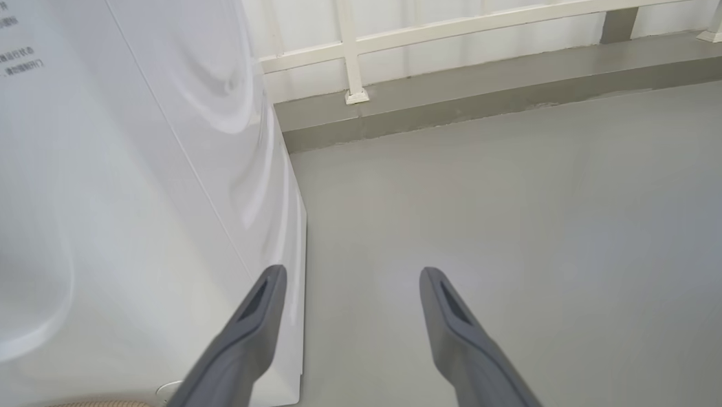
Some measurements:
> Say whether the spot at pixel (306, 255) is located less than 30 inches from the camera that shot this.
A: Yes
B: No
A
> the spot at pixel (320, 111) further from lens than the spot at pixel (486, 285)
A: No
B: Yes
B
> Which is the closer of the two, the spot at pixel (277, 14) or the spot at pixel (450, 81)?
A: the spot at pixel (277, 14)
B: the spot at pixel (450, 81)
A
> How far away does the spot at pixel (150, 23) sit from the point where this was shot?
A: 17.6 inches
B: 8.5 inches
B
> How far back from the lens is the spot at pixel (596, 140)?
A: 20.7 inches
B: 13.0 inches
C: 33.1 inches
C
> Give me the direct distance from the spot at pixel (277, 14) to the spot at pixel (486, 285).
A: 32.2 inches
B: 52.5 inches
A
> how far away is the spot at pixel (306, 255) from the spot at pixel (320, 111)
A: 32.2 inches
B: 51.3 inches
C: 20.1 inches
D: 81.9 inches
C
